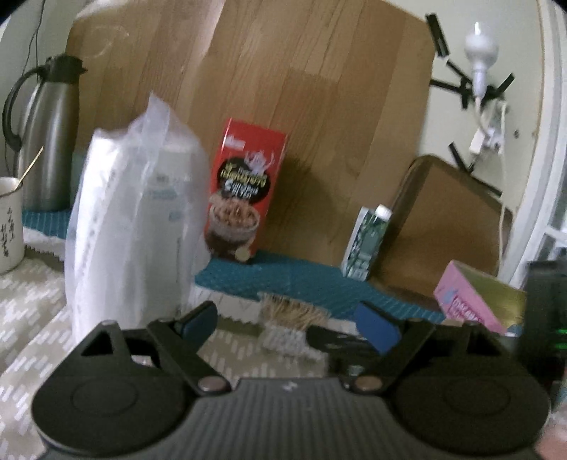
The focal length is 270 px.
Does this frame include the red snack tin? (Y/N)
=> Y
What is the depth value of the green carton? Report lengths in millimetres. Just the number.
=> 418
Find the pink box. Give the pixel, then the depth in millimetres.
=> 464,297, 322 mm
